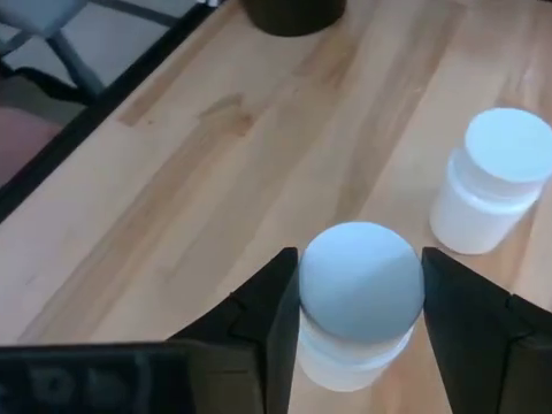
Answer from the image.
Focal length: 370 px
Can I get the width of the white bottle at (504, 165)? 38 mm.
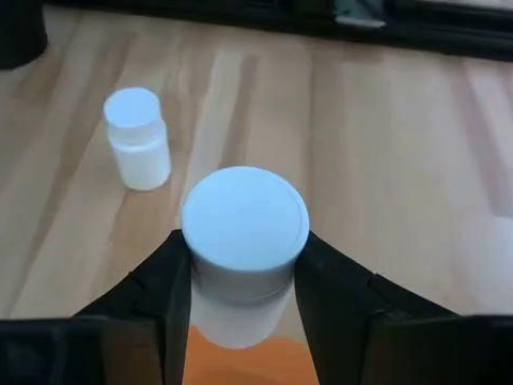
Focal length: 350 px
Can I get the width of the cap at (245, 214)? 32 mm.
